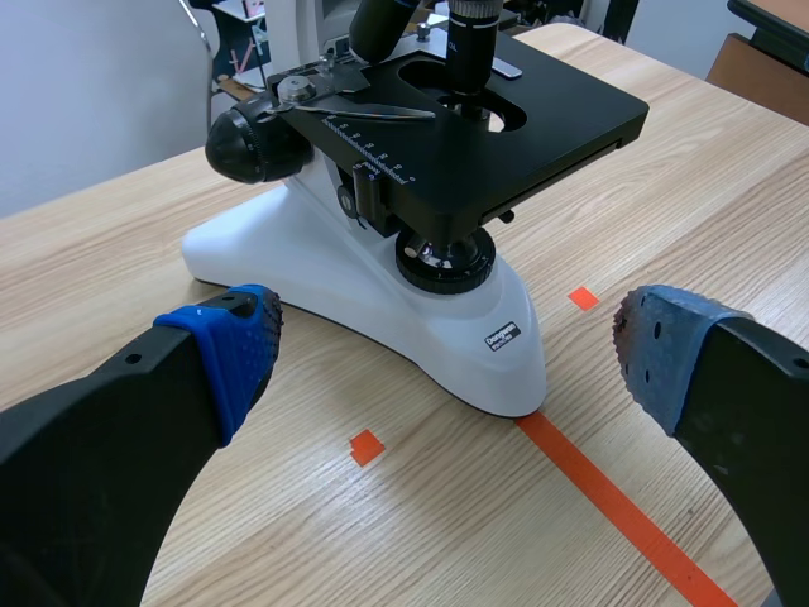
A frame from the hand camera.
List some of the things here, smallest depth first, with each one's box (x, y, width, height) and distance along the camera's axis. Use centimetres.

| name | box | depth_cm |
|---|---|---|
| white and black microscope | [182, 0, 466, 417] | 22.7 |
| orange tape strip | [517, 412, 219, 195] | 29.5 |
| orange tape strip | [350, 430, 34, 37] | 32.5 |
| orange tape strip | [569, 287, 30, 24] | 40.6 |

